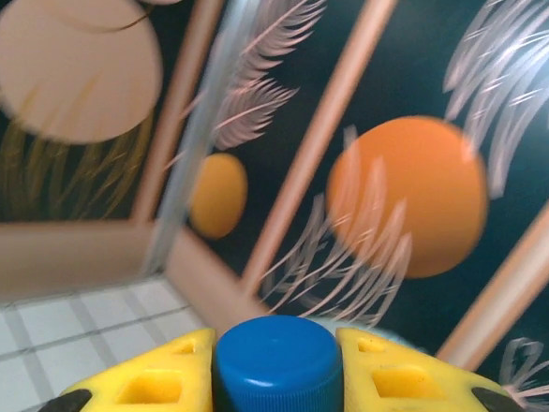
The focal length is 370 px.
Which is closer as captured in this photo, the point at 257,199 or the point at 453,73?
the point at 453,73

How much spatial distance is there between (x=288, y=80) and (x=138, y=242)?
1.586ft

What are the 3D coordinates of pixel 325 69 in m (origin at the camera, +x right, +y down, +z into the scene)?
(0.084, -0.224, 0.614)

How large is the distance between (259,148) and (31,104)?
1.233ft

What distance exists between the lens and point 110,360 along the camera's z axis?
1.931 ft

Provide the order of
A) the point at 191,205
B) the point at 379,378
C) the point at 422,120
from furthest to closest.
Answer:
the point at 191,205, the point at 422,120, the point at 379,378

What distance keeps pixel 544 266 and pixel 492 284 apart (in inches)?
2.35

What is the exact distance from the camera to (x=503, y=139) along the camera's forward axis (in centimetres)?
45.5

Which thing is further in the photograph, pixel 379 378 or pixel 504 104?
pixel 504 104

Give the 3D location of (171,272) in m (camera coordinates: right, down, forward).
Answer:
(-0.248, 0.159, 0.885)

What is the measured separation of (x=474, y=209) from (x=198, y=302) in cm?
58.1

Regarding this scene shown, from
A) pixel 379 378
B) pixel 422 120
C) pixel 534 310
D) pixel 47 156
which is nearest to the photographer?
pixel 379 378

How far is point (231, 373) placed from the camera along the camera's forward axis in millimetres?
73

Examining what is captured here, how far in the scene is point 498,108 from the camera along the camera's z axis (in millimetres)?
459

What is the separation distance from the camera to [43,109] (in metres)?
0.569

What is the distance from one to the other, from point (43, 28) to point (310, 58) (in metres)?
0.404

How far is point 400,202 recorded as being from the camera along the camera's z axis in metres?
0.535

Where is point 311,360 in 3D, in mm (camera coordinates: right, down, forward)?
(7, 31, 74)

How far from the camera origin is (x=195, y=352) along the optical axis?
7.7 centimetres

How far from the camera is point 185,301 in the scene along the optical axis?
0.800m

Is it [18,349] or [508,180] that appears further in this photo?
[18,349]

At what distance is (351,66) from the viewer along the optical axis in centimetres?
58.3

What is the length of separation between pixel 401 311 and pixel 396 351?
1.643 feet
